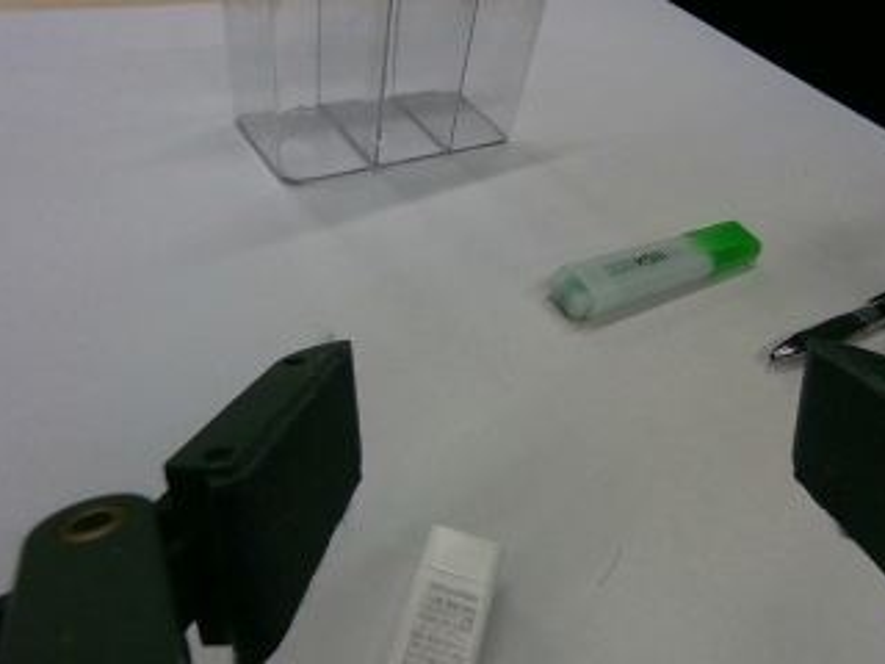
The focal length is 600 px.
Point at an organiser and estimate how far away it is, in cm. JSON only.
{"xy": [377, 81], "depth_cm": 24.6}
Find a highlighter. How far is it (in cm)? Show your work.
Pixel: (601, 283)
Endpoints: (648, 245), (662, 295)
Span in pixels = sqrt((662 - 648)^2 + (295 - 245)^2) = 52 px
Actual span: about 2.3 cm
Depth = focal length * actual span / span in pixels = 600 * 2.3 / 52 = 26.5 cm
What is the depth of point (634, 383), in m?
0.23
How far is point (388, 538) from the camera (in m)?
0.17
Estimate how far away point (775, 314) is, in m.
0.28
